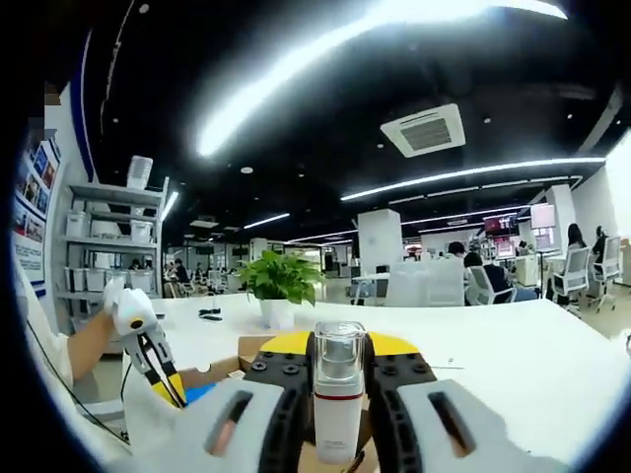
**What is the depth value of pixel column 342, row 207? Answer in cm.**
Approximately 514.5 cm.

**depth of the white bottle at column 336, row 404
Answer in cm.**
Approximately 9.3 cm.

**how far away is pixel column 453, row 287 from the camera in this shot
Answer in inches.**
Approximately 37.6 in.

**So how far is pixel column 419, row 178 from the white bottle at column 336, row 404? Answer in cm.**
Approximately 412.3 cm.

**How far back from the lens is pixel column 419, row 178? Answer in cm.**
Approximately 363.6 cm.

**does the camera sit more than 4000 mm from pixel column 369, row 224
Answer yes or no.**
Yes.

